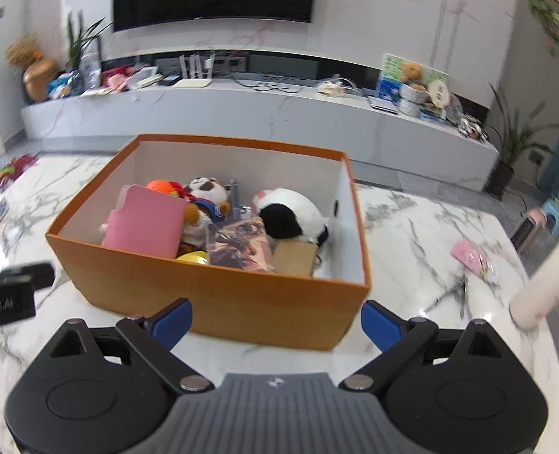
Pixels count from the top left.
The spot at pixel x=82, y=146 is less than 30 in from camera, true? No
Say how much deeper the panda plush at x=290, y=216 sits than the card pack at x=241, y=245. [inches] 1.5 in
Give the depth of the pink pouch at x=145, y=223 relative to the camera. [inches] 9.7 in
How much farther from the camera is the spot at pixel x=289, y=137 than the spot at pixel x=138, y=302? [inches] 45.9 in
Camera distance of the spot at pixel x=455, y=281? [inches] 13.6 in
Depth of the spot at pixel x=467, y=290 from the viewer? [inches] 13.1 in
